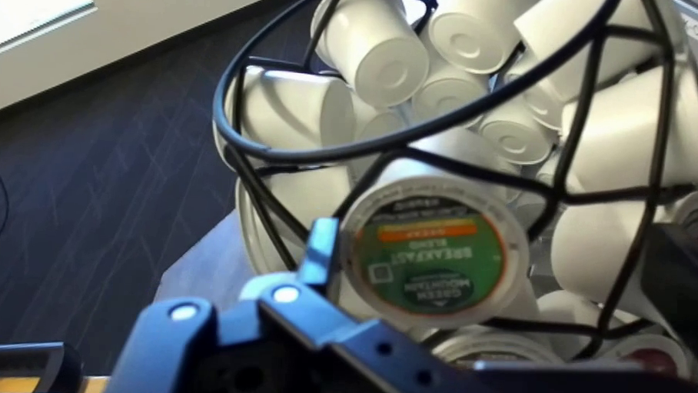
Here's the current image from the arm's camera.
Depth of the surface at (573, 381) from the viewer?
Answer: The surface at (573, 381) sits 3.6 inches from the camera.
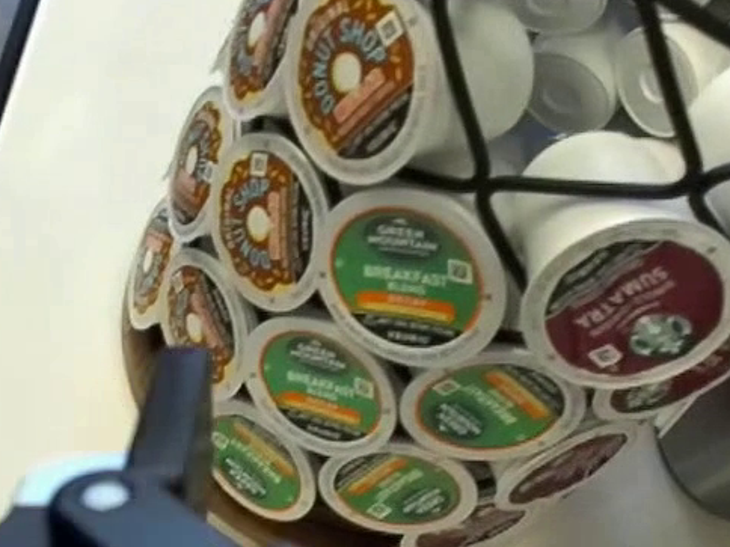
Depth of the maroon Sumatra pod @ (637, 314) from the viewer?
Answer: The maroon Sumatra pod @ (637, 314) sits 10.0 inches from the camera.
